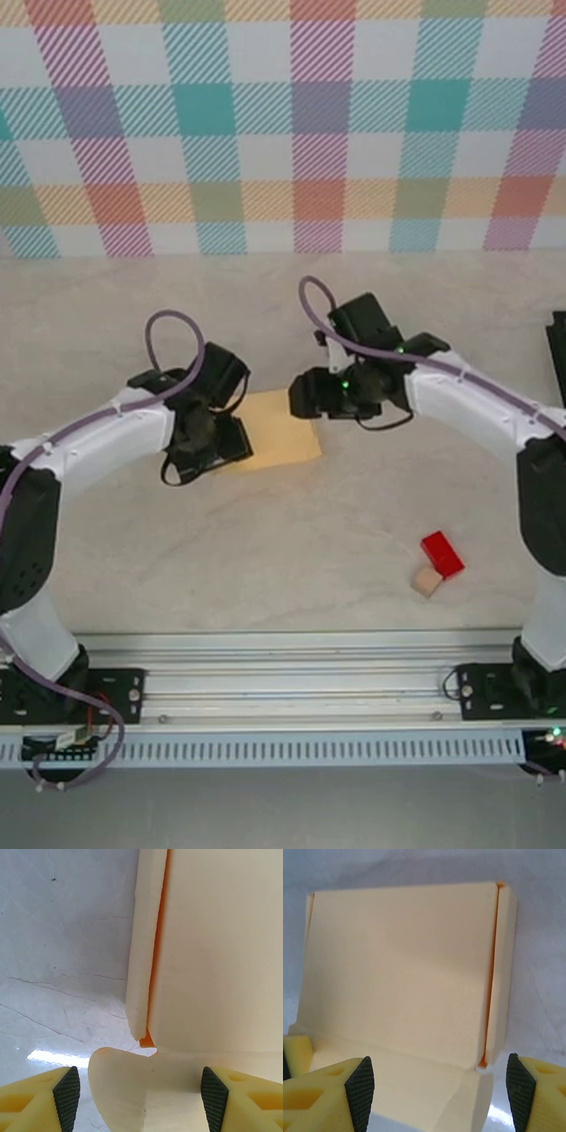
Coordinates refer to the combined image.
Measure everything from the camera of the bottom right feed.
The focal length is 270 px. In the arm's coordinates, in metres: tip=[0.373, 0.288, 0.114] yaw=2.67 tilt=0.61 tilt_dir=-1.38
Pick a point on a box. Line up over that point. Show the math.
Box: pixel (398, 977)
Spot straight below the gripper: (477, 1039)
Offset right in the picture ≈ -0.048 m
Offset up in the picture ≈ 0.033 m
Picture right, in the arm's axes = (cos(yaw), sin(yaw)) = (cos(2.67), sin(2.67)) = (-0.891, 0.454)
Picture up, in the arm's axes = (-sin(yaw), cos(yaw)) = (-0.454, -0.891)
Move = offset right · picture right + offset up · picture up = -0.048 · (-0.891, 0.454) + 0.033 · (-0.454, -0.891) = (0.028, -0.051) m
New position = tip + move = (0.373, 0.288) + (0.028, -0.051) = (0.401, 0.237) m
Distance to move = √(0.028² + (-0.051)²) = 0.058 m
Lined up to begin with (within 0.02 m)? 0.058 ≥ 0.02, so no
